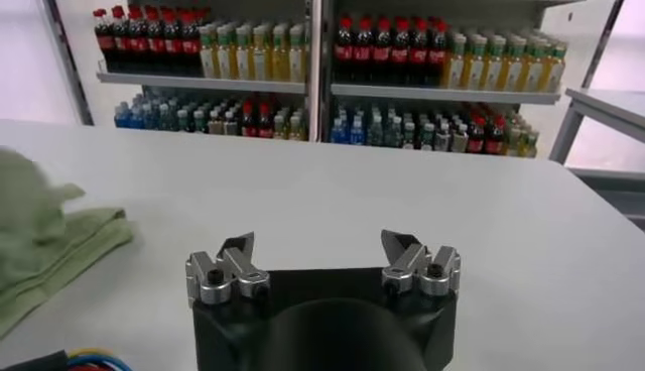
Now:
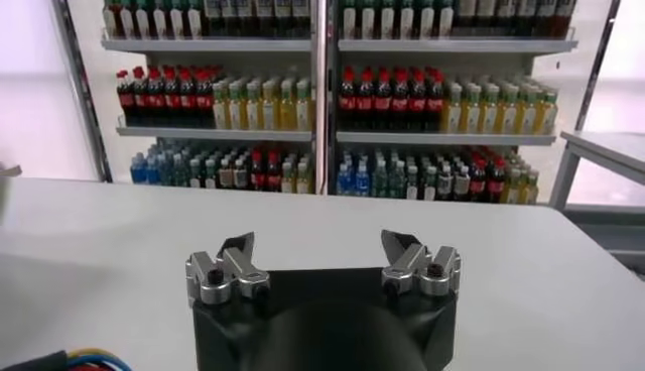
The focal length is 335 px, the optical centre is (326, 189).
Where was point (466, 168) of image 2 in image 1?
[464, 127]
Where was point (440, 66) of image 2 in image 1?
[444, 14]
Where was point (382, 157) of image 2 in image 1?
[378, 113]
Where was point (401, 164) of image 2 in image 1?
[398, 120]
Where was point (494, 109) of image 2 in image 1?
[498, 63]
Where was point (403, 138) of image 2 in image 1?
[401, 92]
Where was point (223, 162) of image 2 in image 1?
[212, 114]
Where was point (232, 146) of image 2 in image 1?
[222, 98]
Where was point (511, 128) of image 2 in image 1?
[514, 85]
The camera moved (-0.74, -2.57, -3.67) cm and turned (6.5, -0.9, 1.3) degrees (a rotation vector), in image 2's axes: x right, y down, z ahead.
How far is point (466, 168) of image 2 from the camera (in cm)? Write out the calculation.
Match in image 1: (464, 127)
Lens distortion: small
Corrected for the turn = (464, 127) rotated by (-6.5, 0.9, -1.3) degrees = (467, 162)
Shift in y = 162 − 168 = -6 px, too small to triangulate
Depth by eye ≈ 139.8 cm
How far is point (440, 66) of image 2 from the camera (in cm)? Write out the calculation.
Match in image 1: (444, 14)
Lens distortion: small
Corrected for the turn = (444, 14) rotated by (-6.5, 0.9, -1.3) degrees = (440, 57)
Shift in y = 57 − 66 = -9 px, too small to triangulate
Depth by eye ≈ 155.7 cm
